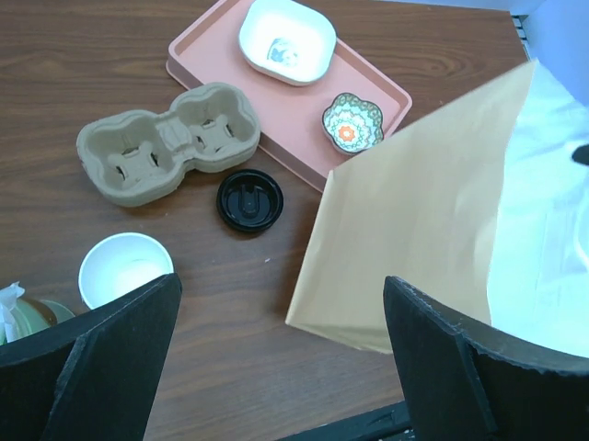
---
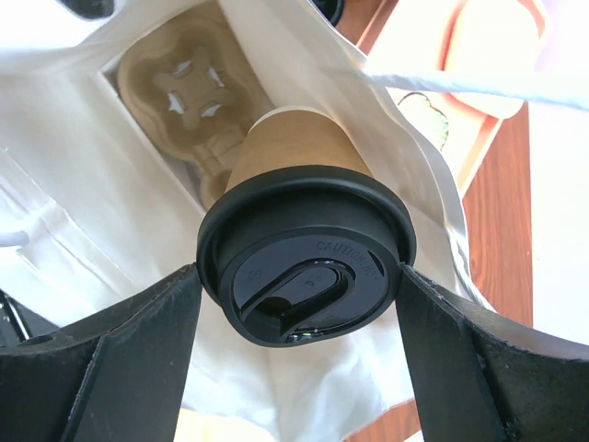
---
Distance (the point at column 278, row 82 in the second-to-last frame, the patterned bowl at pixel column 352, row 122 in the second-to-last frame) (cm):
13.4
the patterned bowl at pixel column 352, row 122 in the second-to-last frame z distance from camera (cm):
57.3
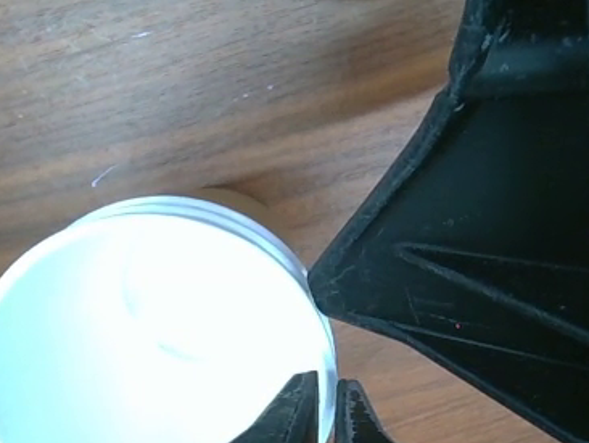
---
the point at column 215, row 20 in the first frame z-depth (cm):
56.1
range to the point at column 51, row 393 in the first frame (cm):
7.0
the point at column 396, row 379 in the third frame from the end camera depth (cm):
51.1
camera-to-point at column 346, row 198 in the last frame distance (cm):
26.2
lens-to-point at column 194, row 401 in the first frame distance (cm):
43.6
